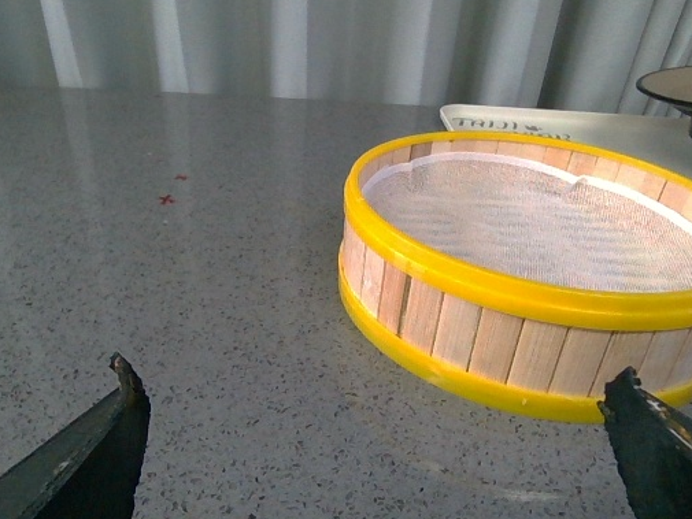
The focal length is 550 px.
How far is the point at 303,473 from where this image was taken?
212 mm

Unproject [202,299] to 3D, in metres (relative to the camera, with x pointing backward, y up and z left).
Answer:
(-0.313, -0.023, 0.083)

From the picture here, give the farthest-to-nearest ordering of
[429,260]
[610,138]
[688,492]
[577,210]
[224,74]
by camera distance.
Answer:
[224,74], [610,138], [577,210], [429,260], [688,492]

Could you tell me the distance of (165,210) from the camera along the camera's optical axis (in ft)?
1.368

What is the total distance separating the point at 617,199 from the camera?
0.380 meters

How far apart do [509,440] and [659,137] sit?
597mm

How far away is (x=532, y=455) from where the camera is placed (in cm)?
22.9

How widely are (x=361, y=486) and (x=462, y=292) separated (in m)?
0.089

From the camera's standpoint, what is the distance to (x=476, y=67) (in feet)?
2.428

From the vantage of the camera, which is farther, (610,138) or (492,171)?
(610,138)

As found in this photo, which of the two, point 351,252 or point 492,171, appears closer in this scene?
point 351,252

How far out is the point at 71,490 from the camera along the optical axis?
0.231ft

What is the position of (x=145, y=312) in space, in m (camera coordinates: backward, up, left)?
(-0.299, -0.030, 0.111)

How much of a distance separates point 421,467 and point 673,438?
149 mm

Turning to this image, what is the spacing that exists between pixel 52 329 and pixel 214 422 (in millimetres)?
114

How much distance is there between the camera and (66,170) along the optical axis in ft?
1.562

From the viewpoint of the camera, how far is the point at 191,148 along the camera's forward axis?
21.63 inches

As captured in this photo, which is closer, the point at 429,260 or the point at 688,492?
the point at 688,492

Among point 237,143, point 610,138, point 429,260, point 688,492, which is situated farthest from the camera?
point 610,138

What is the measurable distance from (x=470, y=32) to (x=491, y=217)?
1.432ft

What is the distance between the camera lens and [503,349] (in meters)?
0.238

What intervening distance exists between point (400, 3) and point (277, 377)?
0.569 m

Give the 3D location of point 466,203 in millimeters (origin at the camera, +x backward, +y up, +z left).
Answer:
(-385, 39, -83)
